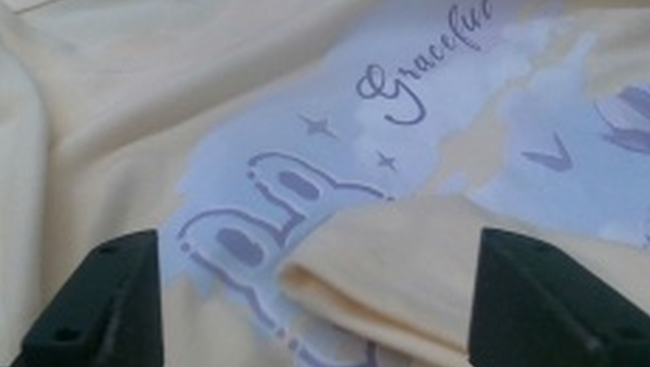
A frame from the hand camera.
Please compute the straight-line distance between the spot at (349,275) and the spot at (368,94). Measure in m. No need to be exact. 0.09 metres
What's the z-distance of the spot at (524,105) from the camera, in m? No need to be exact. 0.23 metres
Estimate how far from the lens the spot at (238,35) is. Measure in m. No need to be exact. 0.23 metres
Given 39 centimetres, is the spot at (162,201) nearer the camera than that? yes
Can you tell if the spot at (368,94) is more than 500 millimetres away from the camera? no
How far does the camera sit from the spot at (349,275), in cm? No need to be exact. 15 centimetres
